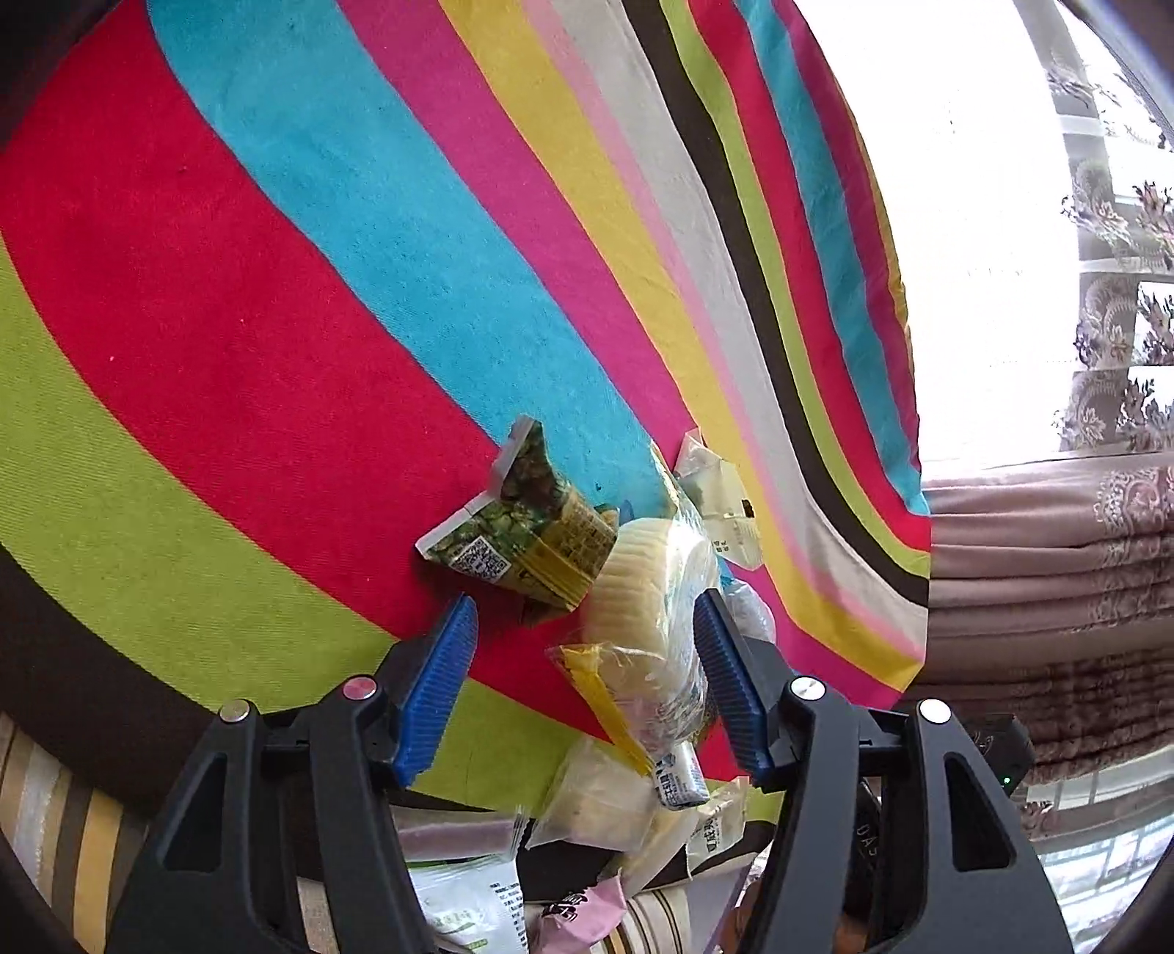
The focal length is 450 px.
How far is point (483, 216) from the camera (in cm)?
13.6
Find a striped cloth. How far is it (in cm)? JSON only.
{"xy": [303, 246], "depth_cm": 9.0}
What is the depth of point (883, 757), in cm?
6.1
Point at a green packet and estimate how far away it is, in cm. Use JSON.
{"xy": [532, 534], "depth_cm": 11.6}
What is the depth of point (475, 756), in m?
0.127
